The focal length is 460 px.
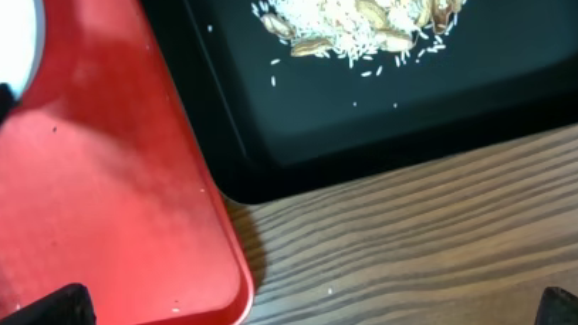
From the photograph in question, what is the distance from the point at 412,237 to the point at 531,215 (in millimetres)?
80

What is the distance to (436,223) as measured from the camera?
31.7 centimetres

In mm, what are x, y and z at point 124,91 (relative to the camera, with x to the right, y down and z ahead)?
(-118, -52, 336)

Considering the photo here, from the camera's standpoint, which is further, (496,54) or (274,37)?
(274,37)

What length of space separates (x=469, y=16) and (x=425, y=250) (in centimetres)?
16.2

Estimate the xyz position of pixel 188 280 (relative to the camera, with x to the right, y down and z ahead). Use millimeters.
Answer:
(-80, 94, 381)

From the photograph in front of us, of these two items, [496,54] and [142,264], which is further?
[142,264]

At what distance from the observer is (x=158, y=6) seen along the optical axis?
0.936ft

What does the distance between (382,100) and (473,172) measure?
7.8cm

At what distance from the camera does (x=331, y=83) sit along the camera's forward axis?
29.8 cm

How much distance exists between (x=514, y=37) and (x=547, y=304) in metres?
0.217

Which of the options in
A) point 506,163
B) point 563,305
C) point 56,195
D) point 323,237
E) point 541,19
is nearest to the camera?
point 563,305

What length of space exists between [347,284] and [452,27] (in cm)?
19.9

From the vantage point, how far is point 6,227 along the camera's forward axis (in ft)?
1.331

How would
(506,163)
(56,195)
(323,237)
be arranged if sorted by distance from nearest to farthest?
(506,163) → (323,237) → (56,195)

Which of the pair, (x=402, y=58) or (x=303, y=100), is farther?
(x=303, y=100)

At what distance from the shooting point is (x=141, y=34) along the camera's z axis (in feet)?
1.043

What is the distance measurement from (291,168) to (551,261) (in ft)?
0.620

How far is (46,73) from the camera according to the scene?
0.345m

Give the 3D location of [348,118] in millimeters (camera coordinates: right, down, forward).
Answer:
(40, -29, 304)

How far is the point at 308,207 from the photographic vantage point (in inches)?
13.20

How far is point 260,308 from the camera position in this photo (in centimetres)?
37.5

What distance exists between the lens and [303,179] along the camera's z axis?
31.3 centimetres
